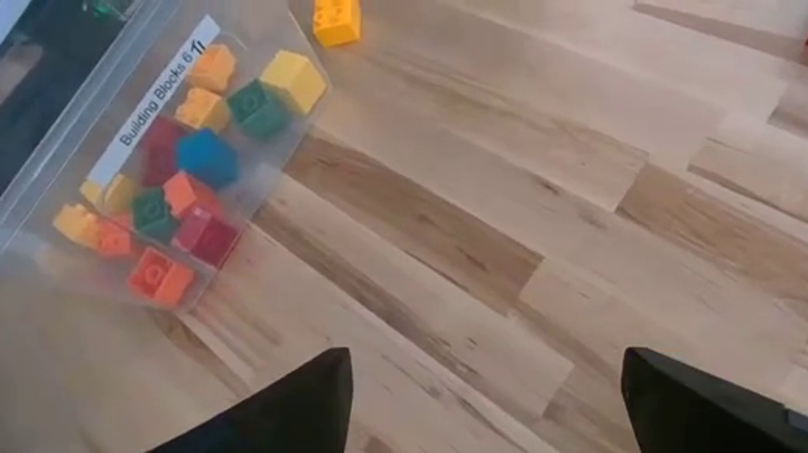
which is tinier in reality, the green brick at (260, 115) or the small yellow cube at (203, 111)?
The small yellow cube.

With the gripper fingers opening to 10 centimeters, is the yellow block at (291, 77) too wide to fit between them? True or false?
False.

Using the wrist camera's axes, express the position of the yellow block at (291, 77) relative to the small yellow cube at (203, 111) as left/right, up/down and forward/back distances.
4.3 centimeters right, 3.8 centimeters up, 4.1 centimeters forward.

